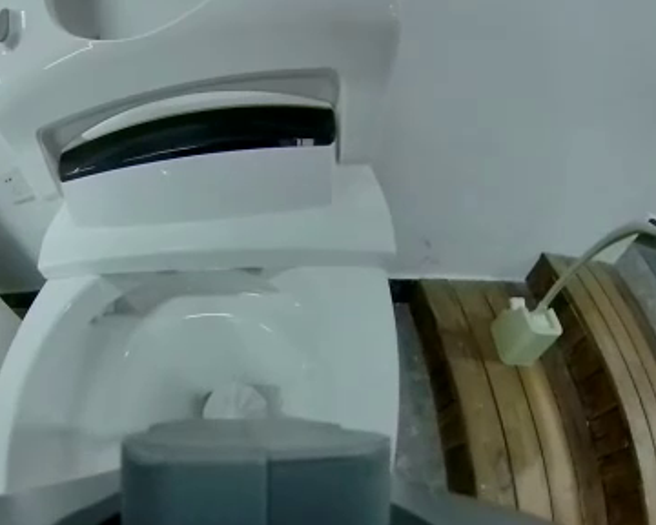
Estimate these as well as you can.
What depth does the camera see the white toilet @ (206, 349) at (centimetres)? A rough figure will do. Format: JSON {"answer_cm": 35}
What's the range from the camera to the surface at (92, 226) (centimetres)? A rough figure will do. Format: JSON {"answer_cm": 24}
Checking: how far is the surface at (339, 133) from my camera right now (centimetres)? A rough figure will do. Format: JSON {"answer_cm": 25}
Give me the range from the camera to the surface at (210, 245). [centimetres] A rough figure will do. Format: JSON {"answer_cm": 25}
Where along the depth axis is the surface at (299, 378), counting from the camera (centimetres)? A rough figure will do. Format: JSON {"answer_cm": 32}
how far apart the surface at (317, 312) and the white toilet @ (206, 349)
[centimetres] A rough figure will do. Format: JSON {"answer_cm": 21}
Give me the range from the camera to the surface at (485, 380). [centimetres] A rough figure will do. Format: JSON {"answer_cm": 53}
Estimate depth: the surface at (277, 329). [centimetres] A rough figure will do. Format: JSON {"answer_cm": 34}
